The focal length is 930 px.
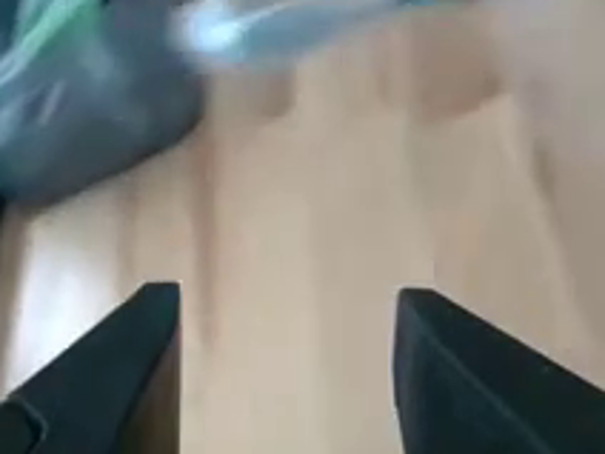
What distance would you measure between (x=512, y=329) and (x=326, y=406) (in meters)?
0.07

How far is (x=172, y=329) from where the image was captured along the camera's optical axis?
3.70 inches

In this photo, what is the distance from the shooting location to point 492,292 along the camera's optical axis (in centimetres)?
32.1

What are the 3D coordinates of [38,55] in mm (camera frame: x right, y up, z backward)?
(-126, 81, -425)

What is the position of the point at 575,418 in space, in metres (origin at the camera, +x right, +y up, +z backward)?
(0.021, -0.015, -0.076)

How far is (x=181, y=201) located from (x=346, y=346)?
0.13 meters

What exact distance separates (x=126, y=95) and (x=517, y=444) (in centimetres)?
38.4

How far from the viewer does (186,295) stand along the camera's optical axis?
1.298ft

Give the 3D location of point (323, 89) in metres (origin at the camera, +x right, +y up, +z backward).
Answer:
(0.009, 0.063, -0.426)

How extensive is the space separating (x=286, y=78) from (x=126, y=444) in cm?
38.4

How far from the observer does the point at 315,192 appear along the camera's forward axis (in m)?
0.39

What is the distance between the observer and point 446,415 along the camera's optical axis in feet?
0.30

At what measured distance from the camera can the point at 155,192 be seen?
0.45 metres

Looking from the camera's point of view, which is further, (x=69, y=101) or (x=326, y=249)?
(x=69, y=101)

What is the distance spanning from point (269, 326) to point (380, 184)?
7.3 centimetres

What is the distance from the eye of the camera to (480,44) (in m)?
0.39

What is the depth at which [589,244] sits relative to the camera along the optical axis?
31.3 centimetres

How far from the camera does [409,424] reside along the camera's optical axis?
0.335 feet

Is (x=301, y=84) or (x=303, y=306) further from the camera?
(x=301, y=84)

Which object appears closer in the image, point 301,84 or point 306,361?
point 306,361

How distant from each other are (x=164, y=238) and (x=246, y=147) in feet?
0.19
